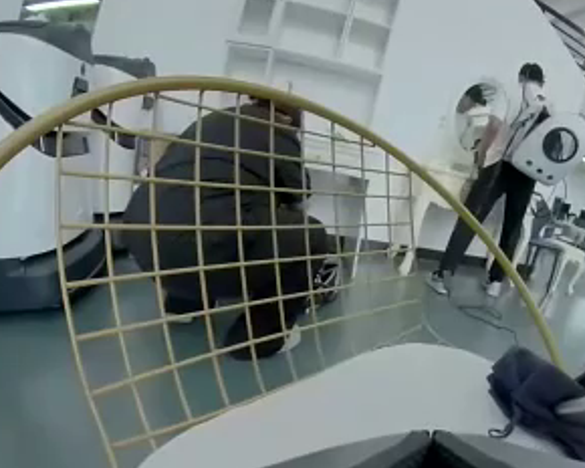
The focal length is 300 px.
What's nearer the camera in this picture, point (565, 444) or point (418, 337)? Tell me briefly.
Going with point (565, 444).
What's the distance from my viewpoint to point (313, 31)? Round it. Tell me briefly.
Depth: 199 centimeters.
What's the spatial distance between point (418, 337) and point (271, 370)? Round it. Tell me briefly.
Somewhere around 67 centimeters.
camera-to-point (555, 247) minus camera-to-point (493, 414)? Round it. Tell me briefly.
155 centimeters, approximately.
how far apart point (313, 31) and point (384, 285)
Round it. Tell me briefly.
I get 175 centimeters.
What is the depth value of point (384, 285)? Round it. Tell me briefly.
175 centimeters.
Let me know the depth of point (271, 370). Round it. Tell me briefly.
Somewhere near 103 centimeters.
